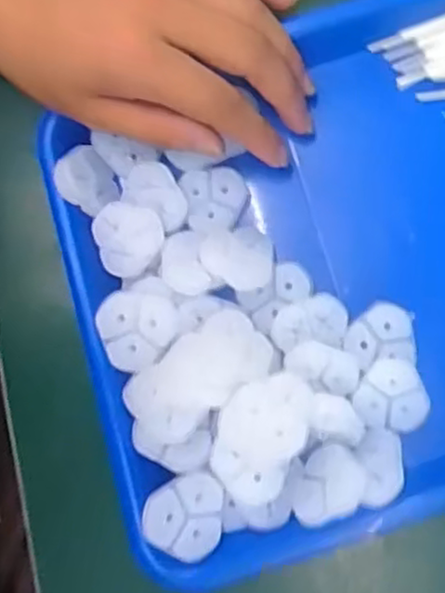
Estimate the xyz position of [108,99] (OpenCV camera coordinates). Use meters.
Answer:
(-0.052, -0.091, 0.324)

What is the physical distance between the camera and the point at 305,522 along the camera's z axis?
0.336m

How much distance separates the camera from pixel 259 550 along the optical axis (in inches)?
13.46

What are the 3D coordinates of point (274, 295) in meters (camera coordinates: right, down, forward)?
(0.027, -0.002, 0.355)

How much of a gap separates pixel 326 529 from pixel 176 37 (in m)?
0.231

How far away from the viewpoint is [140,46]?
0.297 metres

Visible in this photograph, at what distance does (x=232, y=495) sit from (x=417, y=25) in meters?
0.256

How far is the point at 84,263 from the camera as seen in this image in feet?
1.186

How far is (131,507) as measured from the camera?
1.133ft

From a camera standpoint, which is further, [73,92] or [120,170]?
[120,170]

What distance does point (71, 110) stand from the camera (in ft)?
1.097

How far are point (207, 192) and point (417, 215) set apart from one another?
0.113m

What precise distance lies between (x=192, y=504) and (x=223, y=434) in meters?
0.035

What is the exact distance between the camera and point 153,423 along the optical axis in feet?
1.111

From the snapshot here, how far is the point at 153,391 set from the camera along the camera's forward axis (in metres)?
0.340

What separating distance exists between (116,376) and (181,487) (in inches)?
2.32

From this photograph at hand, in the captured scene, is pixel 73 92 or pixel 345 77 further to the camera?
pixel 345 77

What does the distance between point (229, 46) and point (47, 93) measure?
3.44 inches

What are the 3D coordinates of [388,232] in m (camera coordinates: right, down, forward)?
(0.089, -0.034, 0.365)

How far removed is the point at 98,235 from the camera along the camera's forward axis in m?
0.361
